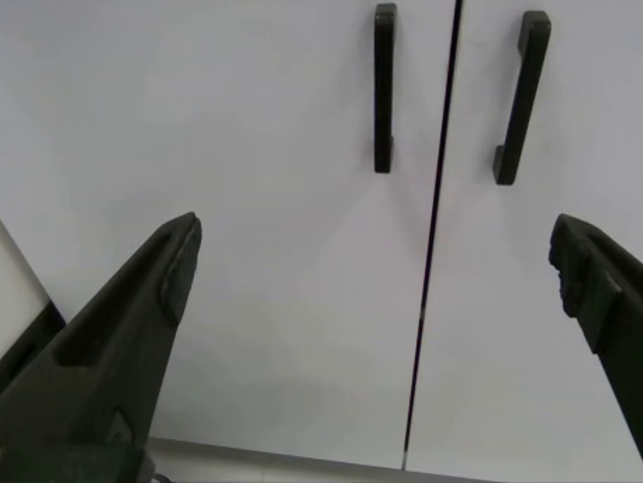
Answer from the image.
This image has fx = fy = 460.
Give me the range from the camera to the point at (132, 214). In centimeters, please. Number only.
40.4
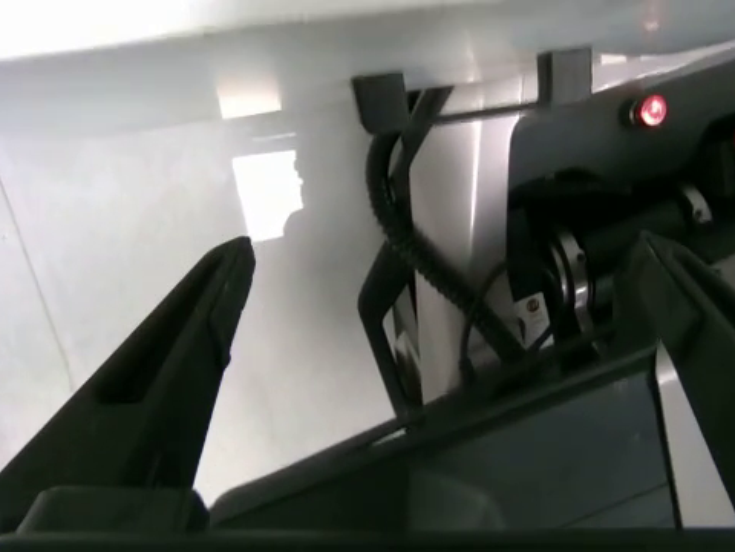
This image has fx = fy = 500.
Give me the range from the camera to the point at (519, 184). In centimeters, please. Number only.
40.2
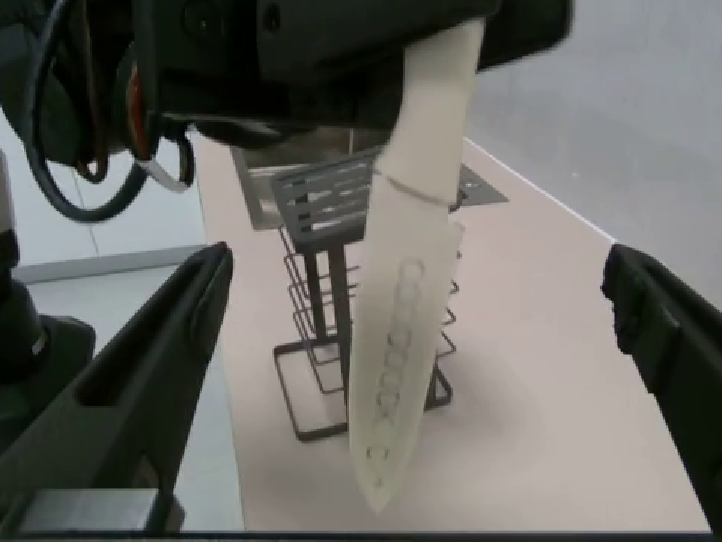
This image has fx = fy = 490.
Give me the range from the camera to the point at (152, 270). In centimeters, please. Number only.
191.3
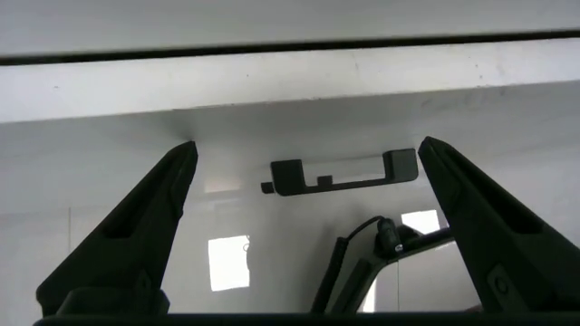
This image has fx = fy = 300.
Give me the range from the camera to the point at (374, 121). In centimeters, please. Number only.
13.4
